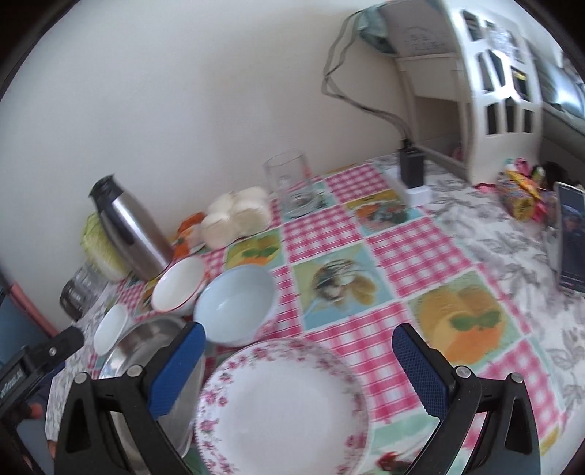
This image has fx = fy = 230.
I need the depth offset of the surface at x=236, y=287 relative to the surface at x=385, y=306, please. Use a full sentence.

The distance from the camera to the surface at x=236, y=287 exceeds that to the surface at x=385, y=306 by 2.1 inches.

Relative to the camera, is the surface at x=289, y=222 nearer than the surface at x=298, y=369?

No

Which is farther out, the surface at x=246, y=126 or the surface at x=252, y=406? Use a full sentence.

As for the surface at x=246, y=126 and the surface at x=252, y=406, the farther away is the surface at x=246, y=126.

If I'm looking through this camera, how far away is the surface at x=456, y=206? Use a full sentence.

The surface at x=456, y=206 has a depth from the camera of 12.7 inches.

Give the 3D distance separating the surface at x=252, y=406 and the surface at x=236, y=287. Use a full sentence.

distance from the surface at x=252, y=406 to the surface at x=236, y=287 is roughly 6.3 inches

